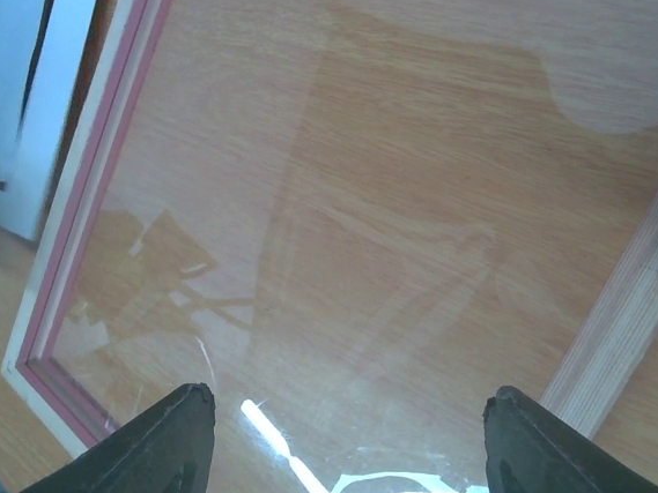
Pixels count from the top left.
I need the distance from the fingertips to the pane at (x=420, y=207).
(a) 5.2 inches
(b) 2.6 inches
a
